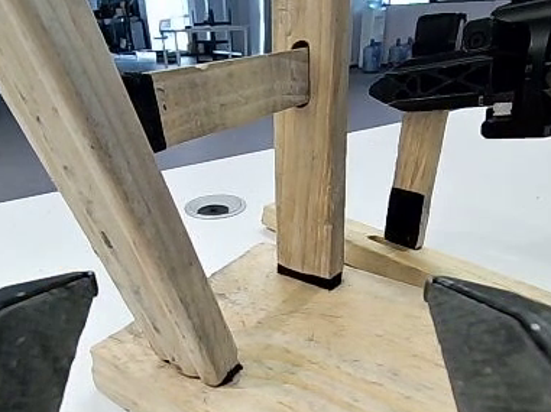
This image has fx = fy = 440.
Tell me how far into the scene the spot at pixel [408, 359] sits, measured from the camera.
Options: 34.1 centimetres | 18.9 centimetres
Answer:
18.9 centimetres
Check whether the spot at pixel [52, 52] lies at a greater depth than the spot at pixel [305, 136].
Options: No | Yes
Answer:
No
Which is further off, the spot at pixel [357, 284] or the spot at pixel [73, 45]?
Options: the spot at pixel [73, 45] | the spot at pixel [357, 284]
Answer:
the spot at pixel [357, 284]
